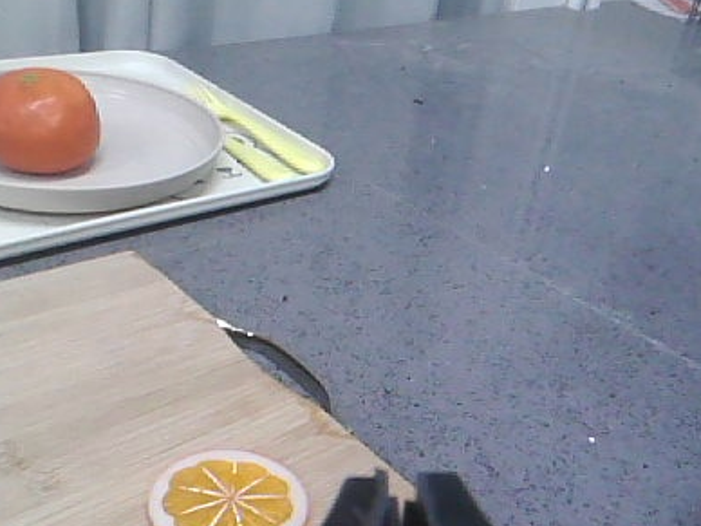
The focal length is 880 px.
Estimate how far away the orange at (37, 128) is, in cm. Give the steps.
Physical size ≈ 6.3 cm
Opposite edges: (37, 67), (37, 172)
Apparent size = 172 − 67 = 105 px
Depth = focal length × physical size ÷ apparent size = 880 × 6.3 ÷ 105 = 52.8 cm
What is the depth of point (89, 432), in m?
0.36
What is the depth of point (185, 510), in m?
0.33
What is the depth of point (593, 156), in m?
0.77
